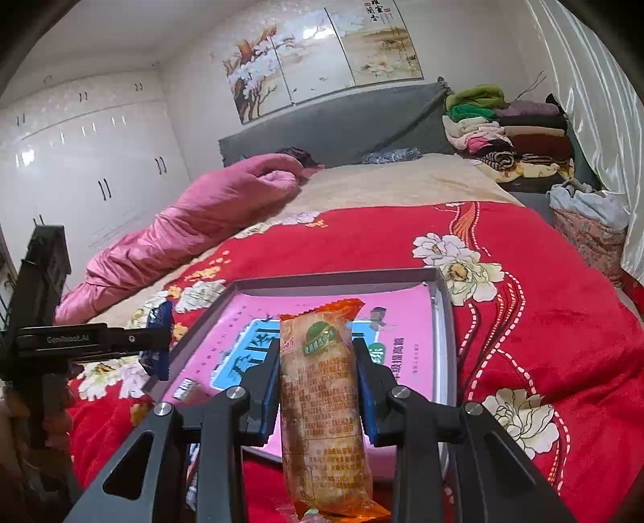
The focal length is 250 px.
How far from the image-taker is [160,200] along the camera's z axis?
87.71 inches

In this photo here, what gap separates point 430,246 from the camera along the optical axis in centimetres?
36.9

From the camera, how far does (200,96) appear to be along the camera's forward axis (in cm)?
199.5

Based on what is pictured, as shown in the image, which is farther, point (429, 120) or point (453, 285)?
point (429, 120)

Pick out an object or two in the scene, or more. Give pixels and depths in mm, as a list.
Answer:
- long orange-wrapped pastry packet (322,382): 87 mm
- orange-wrapped bun (322,402): 83 mm

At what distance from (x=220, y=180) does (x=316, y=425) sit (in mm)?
879

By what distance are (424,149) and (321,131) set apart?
0.858 metres

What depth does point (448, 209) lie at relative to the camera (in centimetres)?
48.9

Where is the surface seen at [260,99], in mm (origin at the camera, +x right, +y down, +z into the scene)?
(-588, -1811, 1919)

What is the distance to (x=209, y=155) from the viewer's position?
7.728ft

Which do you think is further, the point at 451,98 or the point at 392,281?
the point at 451,98

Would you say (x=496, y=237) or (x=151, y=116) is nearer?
(x=496, y=237)

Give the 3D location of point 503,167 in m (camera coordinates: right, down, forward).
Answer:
(1.053, -0.651, 1.011)

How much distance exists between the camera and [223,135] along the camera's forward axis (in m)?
2.204

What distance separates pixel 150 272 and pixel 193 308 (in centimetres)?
45.7

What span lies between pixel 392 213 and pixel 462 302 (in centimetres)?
34.9

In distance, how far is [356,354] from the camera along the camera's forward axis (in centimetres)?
10.0

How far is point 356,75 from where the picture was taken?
1585 millimetres
